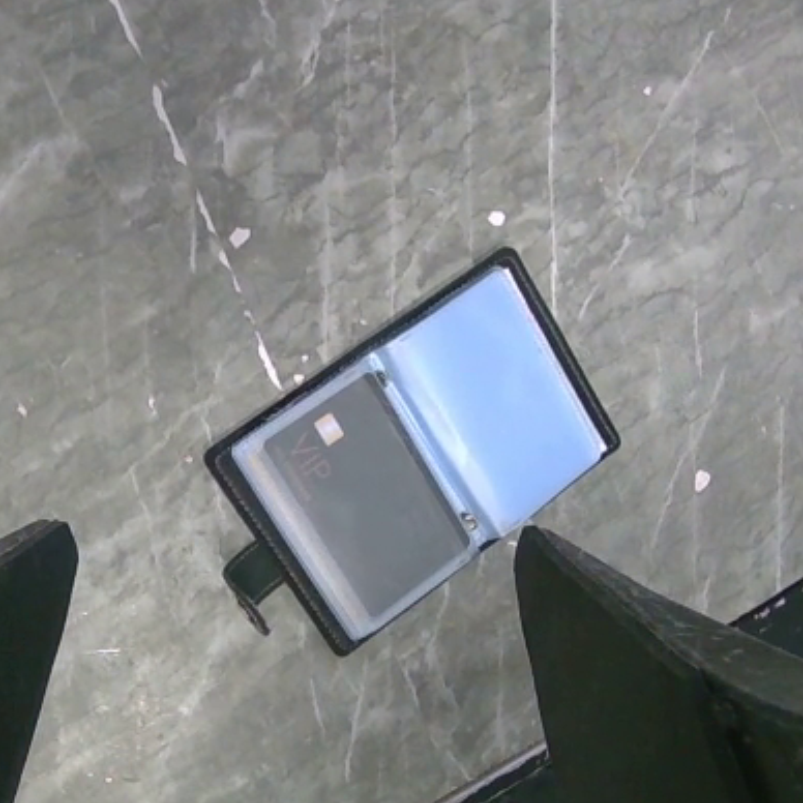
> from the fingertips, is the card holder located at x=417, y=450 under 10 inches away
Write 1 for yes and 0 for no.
1
